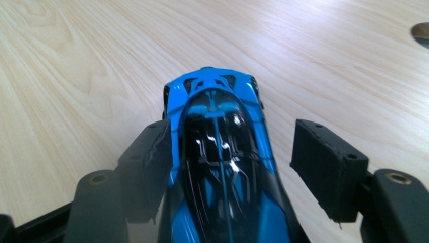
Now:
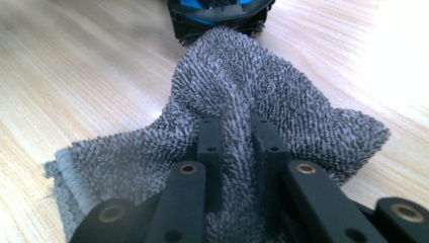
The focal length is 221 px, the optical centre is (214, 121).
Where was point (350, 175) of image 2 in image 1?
out of view
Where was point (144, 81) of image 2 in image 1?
out of view
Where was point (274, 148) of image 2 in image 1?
on the gripper
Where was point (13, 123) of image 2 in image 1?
out of view
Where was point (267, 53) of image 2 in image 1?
out of view
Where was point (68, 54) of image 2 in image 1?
out of view
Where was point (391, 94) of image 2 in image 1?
out of view
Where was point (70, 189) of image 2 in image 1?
out of view
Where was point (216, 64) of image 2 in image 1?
out of view
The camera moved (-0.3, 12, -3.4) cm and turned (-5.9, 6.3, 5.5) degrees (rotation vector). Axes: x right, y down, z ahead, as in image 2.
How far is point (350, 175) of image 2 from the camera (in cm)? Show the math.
Same point in image 1: out of view, so can't triangulate
Depth ~ 8.7 cm
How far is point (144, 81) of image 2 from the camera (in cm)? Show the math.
Same point in image 1: out of view, so can't triangulate
Depth ~ 14.2 cm
